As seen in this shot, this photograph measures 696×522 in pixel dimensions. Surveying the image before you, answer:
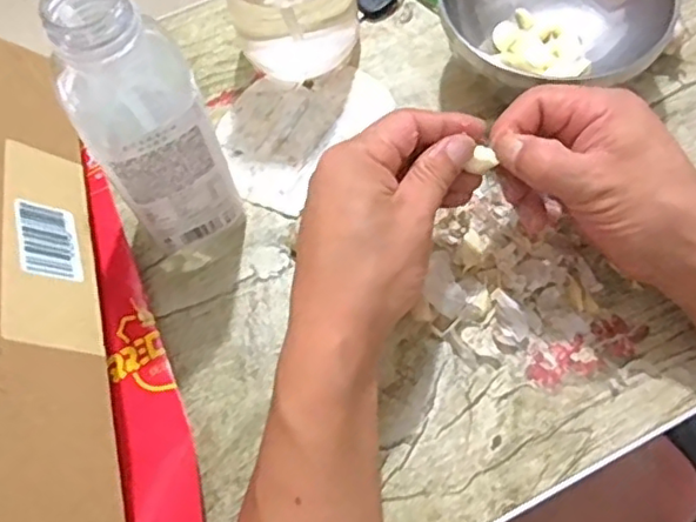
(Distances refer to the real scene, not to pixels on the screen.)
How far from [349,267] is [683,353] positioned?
0.207m

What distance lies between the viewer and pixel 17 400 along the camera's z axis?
0.279 m

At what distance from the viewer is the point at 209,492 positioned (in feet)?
1.226

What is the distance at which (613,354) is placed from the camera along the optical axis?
389mm

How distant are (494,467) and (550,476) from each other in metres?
0.029

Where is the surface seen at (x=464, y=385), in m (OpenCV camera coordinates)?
(0.066, 0.070, 0.389)

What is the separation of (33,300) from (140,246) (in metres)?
0.119

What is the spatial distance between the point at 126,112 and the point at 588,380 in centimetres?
28.1

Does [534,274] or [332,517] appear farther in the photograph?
[534,274]

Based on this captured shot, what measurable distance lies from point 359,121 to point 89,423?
0.269m

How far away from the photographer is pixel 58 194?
0.378m

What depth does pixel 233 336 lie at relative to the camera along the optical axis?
411 millimetres

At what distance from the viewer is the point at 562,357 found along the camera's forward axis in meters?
0.390

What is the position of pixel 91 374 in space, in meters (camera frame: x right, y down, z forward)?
(-0.115, 0.051, 0.312)

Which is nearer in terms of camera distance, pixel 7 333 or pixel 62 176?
pixel 7 333

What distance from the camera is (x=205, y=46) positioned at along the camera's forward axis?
0.514 metres

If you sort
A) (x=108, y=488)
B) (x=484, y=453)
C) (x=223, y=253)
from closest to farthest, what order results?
(x=108, y=488) → (x=484, y=453) → (x=223, y=253)

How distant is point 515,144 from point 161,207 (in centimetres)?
19.3

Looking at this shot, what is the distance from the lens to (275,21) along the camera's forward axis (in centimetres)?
47.7

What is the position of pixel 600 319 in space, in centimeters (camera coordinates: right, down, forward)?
(14.7, 3.4, 39.8)

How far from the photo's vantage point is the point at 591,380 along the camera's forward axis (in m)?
0.383

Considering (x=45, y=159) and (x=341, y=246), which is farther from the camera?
(x=45, y=159)

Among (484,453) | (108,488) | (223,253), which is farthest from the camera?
(223,253)
